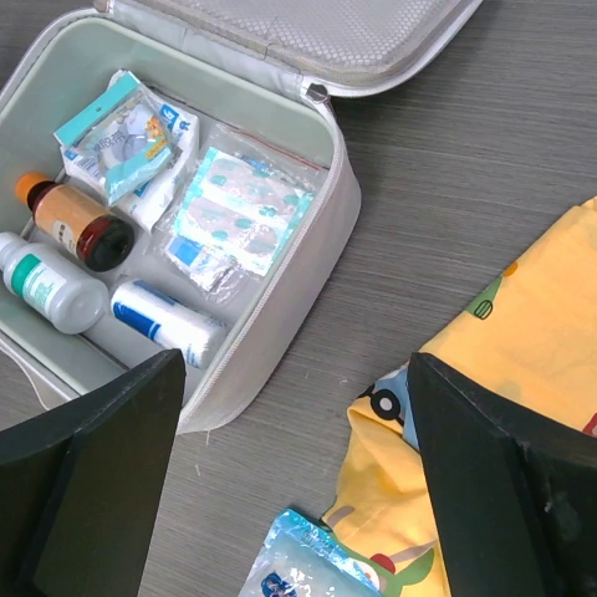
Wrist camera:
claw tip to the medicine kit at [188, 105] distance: 12.6 in
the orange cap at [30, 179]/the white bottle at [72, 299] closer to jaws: The white bottle
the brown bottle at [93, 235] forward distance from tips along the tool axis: 7.0 in
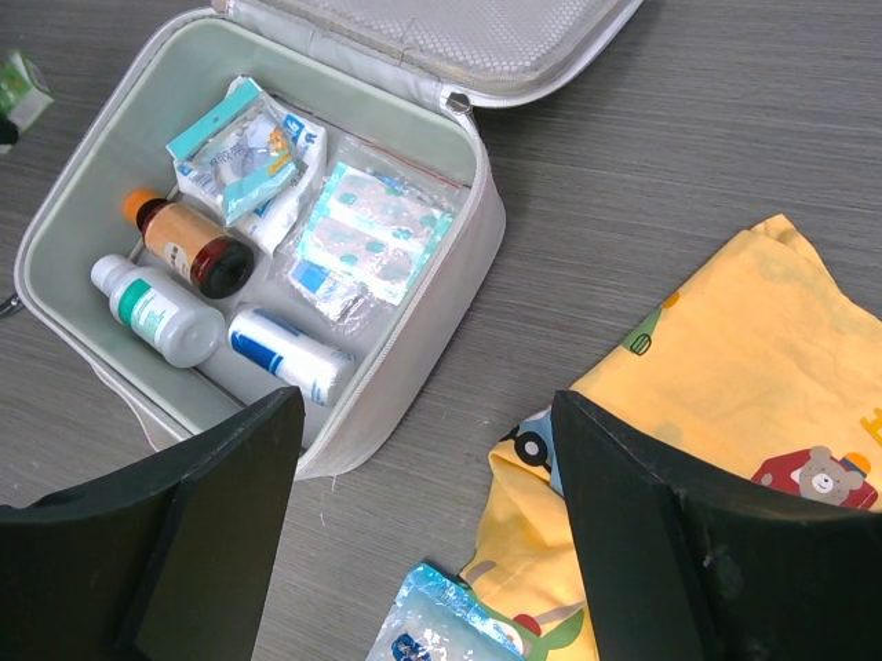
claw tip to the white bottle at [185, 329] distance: 9.9 in
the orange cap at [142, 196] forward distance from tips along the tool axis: 9.5 in
